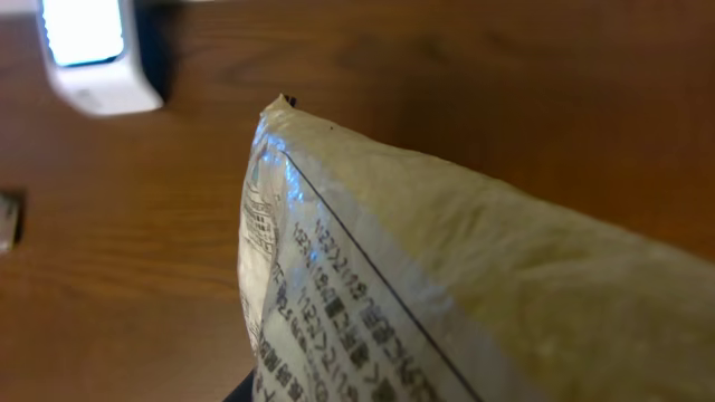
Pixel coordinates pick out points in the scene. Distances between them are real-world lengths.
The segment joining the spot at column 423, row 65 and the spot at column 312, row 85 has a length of thirteen centimetres.
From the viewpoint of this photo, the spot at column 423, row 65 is forty-two centimetres away.
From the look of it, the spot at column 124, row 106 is forty centimetres from the camera.
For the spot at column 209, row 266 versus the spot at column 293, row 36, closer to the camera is the spot at column 209, row 266.
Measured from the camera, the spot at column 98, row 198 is thirty-nine centimetres away.
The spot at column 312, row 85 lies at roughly forty-two centimetres from the camera.
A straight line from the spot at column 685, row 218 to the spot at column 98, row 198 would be sixty-two centimetres long.
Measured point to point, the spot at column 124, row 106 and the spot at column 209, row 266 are twenty-one centimetres apart.
